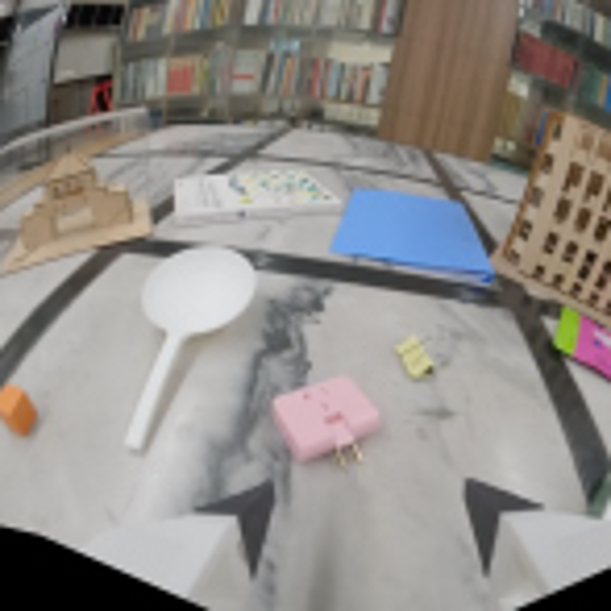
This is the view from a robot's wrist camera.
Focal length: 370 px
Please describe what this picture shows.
A gripper's view shows a marble-patterned surface holding a white paddle-shaped object, a pink plug adapter, a blue folder, wooden building models and other small items, with bookshelves behind.
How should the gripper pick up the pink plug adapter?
It should grasp the adapter by the sides of its plastic body and avoid pressing on the metal prongs.
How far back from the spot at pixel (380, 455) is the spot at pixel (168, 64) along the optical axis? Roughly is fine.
Approximately 1671 mm.
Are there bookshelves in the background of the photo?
Yes, there are.
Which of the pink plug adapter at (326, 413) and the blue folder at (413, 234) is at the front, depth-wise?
The closer one is the pink plug adapter.
